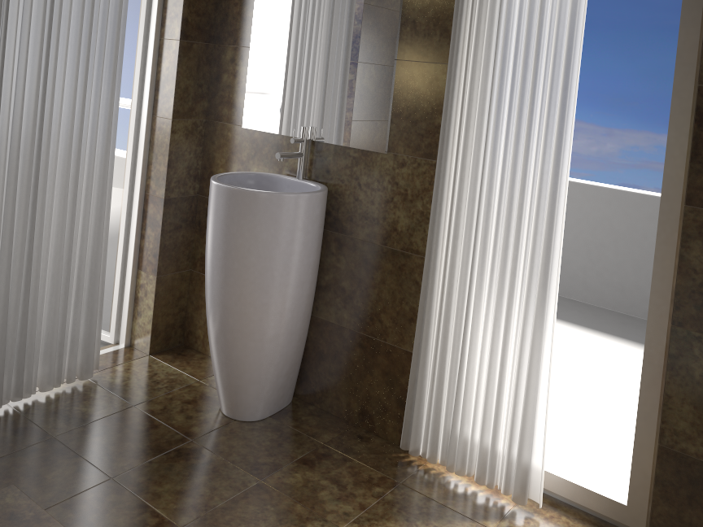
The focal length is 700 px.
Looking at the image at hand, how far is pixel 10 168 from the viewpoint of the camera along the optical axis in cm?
249

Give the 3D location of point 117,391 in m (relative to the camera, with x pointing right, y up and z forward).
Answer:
(-0.93, -0.49, 3.01)

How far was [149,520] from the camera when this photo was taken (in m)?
2.30

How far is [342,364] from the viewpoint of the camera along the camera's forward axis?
117 inches

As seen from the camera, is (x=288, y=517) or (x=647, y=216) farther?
(x=647, y=216)

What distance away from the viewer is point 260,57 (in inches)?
117

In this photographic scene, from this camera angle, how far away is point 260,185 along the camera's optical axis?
2953 millimetres

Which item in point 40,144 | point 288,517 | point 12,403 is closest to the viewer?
point 288,517

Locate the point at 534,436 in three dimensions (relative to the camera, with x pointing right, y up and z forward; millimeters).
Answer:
(595, -542, 2525)

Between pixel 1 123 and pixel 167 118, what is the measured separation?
0.79 m

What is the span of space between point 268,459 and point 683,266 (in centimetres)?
151

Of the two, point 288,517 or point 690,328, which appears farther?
point 288,517

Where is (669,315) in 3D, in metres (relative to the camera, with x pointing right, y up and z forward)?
(0.98, -0.15, 2.31)

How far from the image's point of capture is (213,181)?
8.71 feet

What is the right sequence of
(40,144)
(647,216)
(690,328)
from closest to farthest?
(690,328) → (40,144) → (647,216)

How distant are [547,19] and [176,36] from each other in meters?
1.64

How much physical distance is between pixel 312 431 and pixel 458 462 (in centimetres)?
57

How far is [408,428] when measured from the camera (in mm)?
2757

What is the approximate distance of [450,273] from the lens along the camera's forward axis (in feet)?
8.37

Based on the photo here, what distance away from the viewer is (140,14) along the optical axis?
3.06 m

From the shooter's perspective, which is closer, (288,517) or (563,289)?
(288,517)

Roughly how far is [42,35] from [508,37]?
167 centimetres

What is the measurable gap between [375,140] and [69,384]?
158 cm
